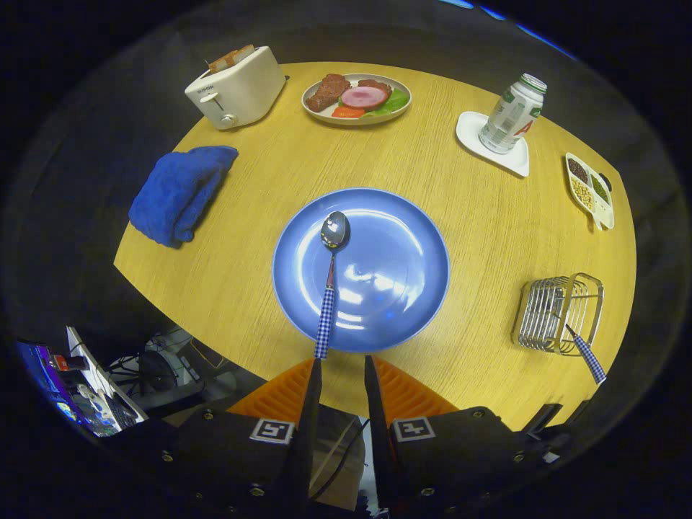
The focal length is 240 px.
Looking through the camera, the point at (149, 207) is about 28 cm away.
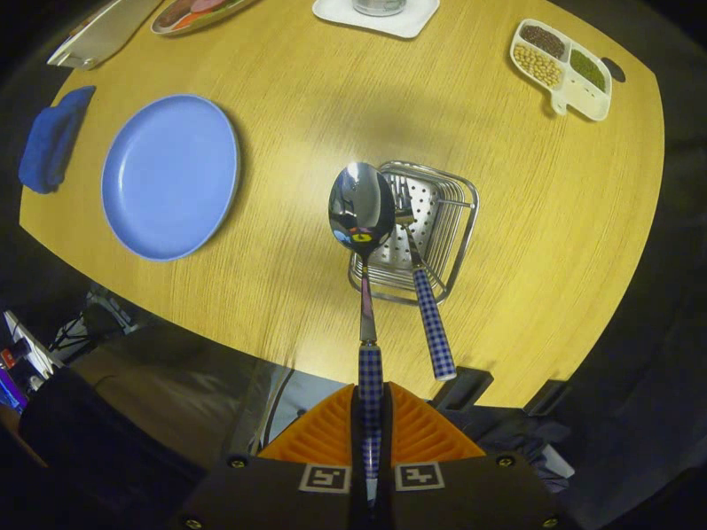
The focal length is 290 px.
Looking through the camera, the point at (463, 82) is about 24 cm away.
